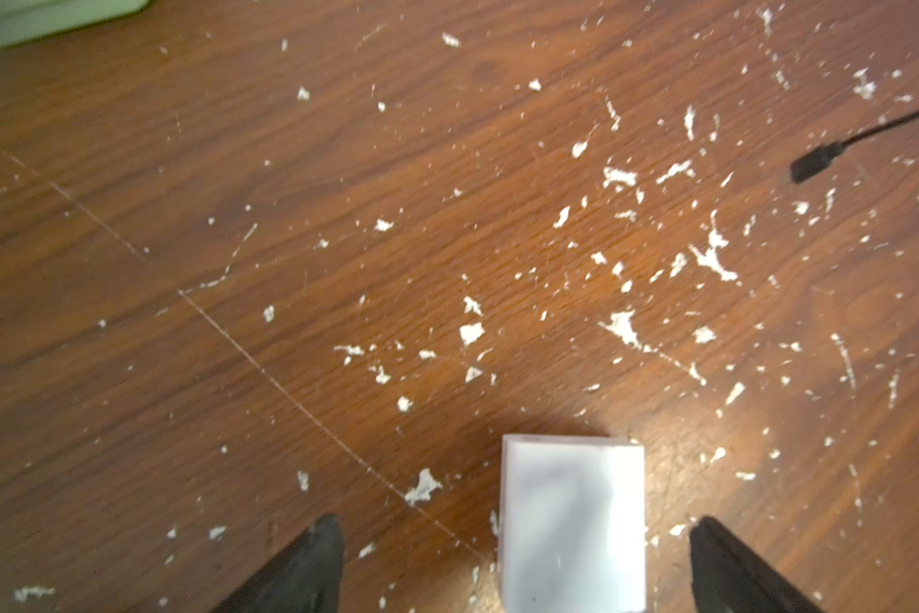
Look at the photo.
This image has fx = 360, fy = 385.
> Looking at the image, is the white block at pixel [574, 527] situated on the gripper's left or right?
right
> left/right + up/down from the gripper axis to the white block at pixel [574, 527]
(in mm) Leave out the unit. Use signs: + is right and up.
[20, -21]
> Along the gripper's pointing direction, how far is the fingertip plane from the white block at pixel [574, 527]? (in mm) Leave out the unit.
14
